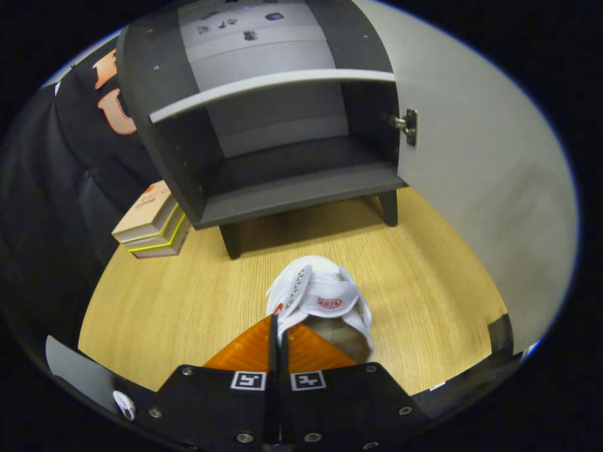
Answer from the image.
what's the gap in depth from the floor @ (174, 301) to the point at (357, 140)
13 centimetres
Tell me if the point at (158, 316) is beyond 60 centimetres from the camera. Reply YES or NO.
NO
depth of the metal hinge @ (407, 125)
21 centimetres
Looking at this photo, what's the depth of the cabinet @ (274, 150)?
45 centimetres
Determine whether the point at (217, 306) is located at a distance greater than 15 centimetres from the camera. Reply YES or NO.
YES
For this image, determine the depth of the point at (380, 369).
6 centimetres
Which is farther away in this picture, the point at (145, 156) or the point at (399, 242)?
The point at (145, 156)
